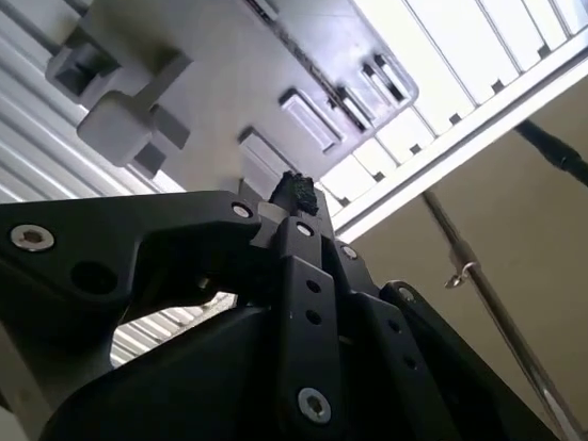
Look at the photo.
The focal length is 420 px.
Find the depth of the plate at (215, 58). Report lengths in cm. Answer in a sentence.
I'd estimate 31cm.
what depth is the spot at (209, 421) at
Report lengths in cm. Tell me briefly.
Depth: 6cm.
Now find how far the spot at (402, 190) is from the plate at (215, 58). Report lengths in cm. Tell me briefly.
20cm or so.
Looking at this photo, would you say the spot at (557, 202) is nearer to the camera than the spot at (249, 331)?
no
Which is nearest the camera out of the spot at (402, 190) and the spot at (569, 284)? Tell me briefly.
the spot at (402, 190)
